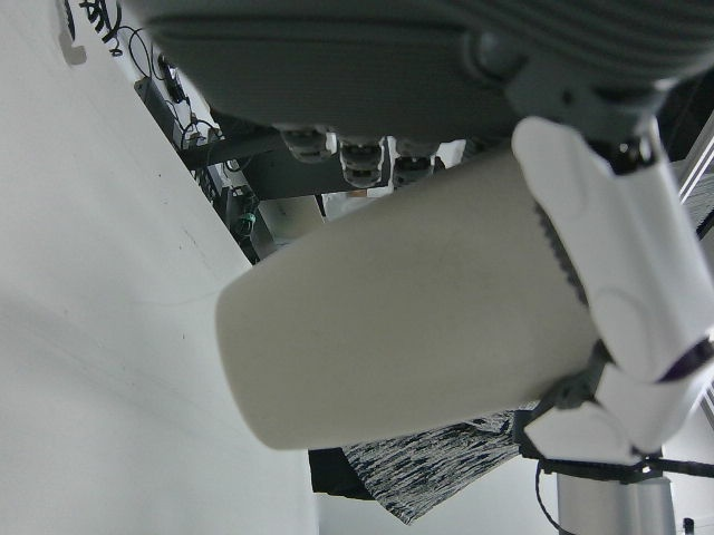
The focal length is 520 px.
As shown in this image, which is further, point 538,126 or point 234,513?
point 234,513

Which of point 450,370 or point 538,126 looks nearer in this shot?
point 538,126

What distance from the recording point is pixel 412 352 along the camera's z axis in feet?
0.384

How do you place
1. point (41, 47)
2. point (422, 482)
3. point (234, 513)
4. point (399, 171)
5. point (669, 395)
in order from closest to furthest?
1. point (669, 395)
2. point (399, 171)
3. point (41, 47)
4. point (234, 513)
5. point (422, 482)

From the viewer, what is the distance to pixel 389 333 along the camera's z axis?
11.8cm

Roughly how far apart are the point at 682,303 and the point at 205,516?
66.4 cm

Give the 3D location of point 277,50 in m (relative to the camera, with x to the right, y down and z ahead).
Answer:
(-0.012, -0.031, 0.075)

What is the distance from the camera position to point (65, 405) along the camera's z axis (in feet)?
1.364

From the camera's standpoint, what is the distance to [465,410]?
12.0 cm

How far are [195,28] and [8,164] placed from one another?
42.6 cm

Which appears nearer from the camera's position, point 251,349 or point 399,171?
point 251,349

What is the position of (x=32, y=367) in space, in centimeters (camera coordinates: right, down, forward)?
(-24.7, 7.7, 39.0)

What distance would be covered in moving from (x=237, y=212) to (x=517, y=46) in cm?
120.4

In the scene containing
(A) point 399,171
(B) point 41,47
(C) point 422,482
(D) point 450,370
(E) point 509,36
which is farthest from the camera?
(C) point 422,482

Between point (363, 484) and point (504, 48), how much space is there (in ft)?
5.387

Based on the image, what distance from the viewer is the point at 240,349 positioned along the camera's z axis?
13.5 cm

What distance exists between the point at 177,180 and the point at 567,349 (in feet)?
2.455

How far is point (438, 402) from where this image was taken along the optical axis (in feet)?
0.390

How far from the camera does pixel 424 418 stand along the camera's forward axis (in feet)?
0.402

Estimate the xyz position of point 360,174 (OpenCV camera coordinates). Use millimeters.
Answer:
(1, -30, 168)

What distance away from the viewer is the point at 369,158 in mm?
154

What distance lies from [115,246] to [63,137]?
11.9 centimetres

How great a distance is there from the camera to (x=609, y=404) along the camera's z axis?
9.4 cm
